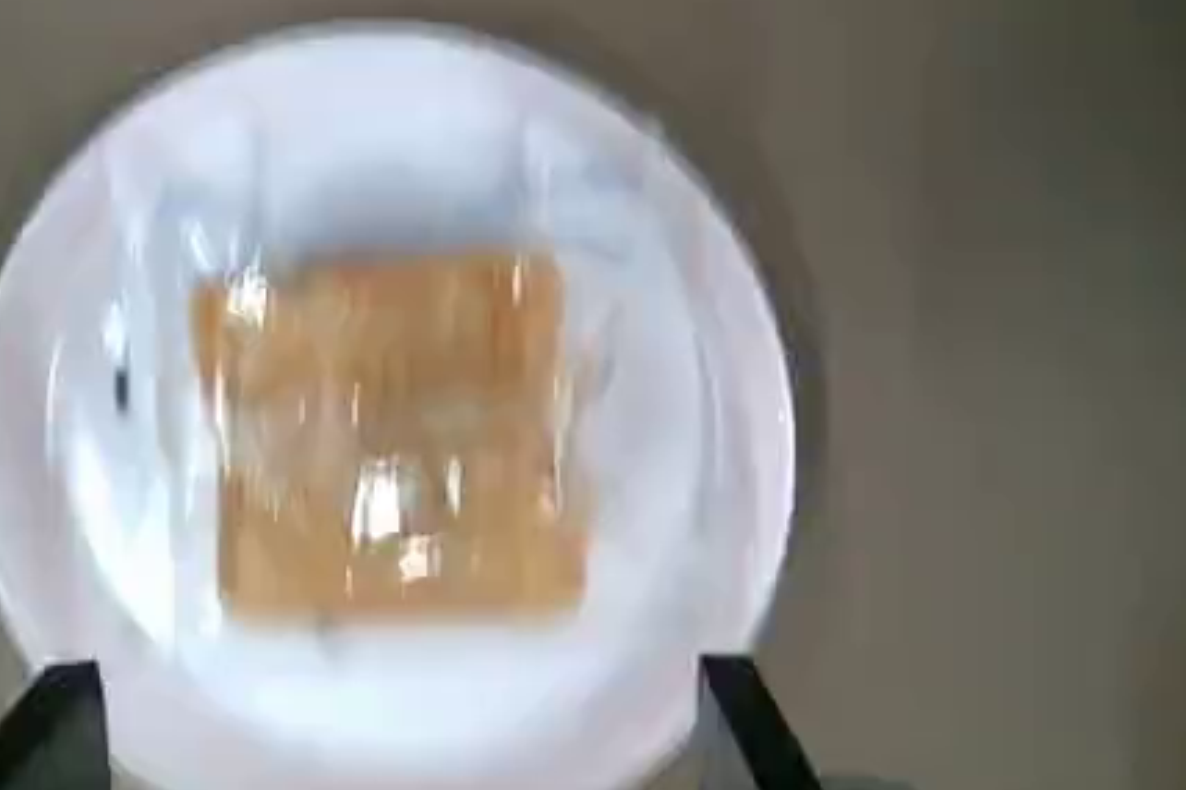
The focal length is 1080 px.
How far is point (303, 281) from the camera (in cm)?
21.9
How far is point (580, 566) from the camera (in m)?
0.225
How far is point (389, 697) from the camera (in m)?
0.255
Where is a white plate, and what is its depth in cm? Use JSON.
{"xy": [383, 727], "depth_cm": 25.6}
